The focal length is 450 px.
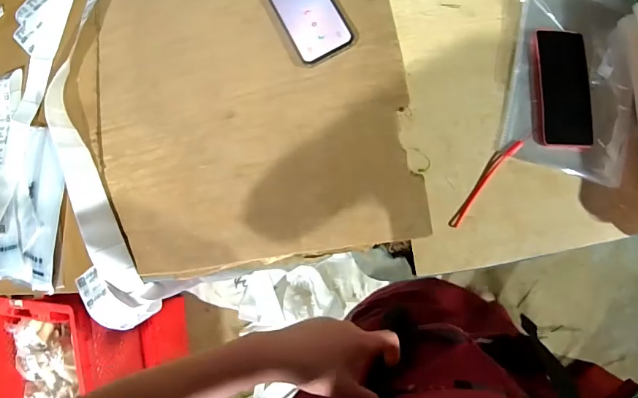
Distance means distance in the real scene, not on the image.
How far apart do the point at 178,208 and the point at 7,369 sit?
95.5 cm

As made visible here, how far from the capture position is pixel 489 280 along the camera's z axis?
141.9cm

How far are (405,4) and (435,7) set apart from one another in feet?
0.14

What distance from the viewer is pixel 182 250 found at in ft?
2.09

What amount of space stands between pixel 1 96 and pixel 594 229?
102.8 centimetres

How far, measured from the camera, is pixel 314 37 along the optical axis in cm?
58.6

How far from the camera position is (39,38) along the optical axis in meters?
0.69

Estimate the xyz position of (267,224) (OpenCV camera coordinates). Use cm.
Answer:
(-7.0, 3.4, 61.3)

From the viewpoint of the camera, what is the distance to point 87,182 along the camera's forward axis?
2.043ft

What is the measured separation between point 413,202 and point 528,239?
16.7cm

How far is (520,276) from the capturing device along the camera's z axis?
53.66 inches

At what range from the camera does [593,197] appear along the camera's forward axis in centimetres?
53.6

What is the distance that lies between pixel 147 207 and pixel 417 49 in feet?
1.50

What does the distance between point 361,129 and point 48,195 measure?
529 millimetres

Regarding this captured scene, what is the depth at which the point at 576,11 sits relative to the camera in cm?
52.4

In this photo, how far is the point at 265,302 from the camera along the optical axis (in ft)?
3.95

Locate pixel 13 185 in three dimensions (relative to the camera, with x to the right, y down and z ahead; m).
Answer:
(-0.560, -0.025, 0.688)

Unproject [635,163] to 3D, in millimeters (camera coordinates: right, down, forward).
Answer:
(454, -51, 526)
